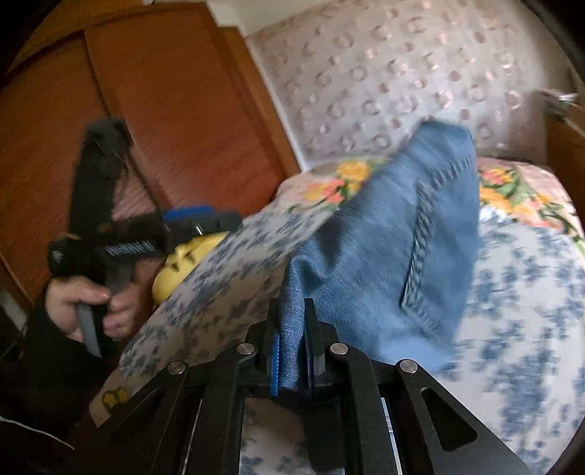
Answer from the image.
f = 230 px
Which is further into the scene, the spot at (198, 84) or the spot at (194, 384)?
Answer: spot at (198, 84)
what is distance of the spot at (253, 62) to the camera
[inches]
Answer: 61.2
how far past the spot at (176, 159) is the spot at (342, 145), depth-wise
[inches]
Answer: 43.3
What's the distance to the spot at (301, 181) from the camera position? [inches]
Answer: 47.2
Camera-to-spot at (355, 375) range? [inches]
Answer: 2.5
